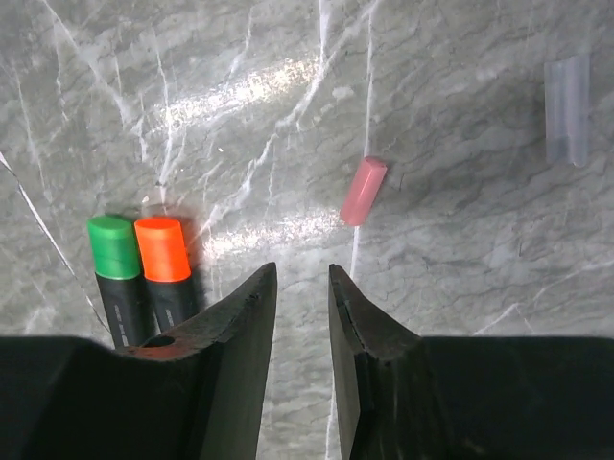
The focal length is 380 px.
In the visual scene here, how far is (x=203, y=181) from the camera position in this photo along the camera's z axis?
0.196m

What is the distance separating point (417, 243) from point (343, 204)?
4.1 cm

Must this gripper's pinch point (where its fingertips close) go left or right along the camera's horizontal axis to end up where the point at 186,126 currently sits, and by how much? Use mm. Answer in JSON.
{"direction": "left", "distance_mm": 58}

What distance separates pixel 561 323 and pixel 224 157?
188mm

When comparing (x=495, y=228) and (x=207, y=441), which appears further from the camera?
(x=495, y=228)

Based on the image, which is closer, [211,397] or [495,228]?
[211,397]

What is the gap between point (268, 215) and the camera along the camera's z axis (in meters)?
0.196

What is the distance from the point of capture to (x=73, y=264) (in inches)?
9.39

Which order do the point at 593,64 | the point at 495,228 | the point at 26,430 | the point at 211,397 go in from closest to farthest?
the point at 26,430 → the point at 211,397 → the point at 593,64 → the point at 495,228

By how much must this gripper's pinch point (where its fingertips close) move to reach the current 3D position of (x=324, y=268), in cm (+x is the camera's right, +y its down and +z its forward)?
(1.1, 0.3, 5.3)

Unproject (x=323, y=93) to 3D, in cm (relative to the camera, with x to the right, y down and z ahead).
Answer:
(0.4, -6.0, 16.6)

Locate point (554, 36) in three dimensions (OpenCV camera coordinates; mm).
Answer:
(90, -72, 141)

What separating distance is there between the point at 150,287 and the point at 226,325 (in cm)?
14.7

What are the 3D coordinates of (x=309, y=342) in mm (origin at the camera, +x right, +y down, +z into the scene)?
(-3, 68, 225)

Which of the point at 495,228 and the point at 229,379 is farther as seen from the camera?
the point at 495,228

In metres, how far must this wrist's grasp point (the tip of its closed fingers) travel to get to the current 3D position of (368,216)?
0.054

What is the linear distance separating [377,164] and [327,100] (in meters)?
0.036

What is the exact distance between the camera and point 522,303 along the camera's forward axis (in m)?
0.187

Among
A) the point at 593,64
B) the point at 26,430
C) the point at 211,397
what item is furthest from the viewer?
the point at 593,64

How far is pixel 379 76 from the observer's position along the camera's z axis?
0.521 feet

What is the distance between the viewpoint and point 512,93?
0.151 m

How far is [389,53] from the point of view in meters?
0.154

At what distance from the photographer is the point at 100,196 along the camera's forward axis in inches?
8.39

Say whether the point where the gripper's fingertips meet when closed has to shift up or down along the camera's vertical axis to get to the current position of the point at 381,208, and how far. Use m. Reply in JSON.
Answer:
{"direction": "up", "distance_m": 0.028}

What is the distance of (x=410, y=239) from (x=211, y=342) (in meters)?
0.131

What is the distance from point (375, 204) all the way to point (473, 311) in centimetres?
7.7

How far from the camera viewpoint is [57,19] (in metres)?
0.177
